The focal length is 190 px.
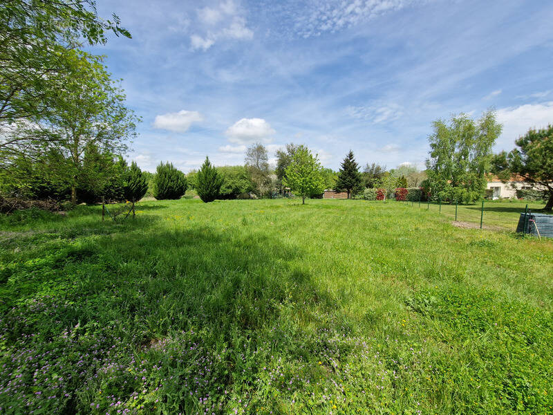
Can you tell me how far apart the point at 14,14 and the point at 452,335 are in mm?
8654

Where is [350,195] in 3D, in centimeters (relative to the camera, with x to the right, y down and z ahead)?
(1692, -275, 4416)

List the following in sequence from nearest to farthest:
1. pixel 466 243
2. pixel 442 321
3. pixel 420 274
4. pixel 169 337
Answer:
1. pixel 169 337
2. pixel 442 321
3. pixel 420 274
4. pixel 466 243

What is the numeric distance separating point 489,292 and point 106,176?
1589 cm

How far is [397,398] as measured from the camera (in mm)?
1615

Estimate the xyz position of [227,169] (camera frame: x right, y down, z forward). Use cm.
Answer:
(-977, -755, 3888)

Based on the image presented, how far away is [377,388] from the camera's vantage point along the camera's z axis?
66.7 inches

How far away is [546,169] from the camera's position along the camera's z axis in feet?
45.9

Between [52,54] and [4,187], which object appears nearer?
[52,54]

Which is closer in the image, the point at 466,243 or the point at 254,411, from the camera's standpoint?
the point at 254,411

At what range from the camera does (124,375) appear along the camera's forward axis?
172 centimetres

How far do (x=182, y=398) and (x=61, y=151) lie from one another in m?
10.4

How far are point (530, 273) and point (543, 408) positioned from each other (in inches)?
168

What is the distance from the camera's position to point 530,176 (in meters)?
15.1

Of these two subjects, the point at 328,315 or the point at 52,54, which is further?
the point at 52,54

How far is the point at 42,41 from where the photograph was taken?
4711 mm

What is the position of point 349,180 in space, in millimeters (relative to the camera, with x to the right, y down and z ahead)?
(14783, -5395, 39312)

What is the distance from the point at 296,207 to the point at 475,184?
83.5 feet

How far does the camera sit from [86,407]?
1.45 meters

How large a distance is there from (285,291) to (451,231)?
29.3ft

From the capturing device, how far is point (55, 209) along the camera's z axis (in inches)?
453

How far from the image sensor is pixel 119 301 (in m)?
2.77

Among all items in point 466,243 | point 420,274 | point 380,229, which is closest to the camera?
point 420,274
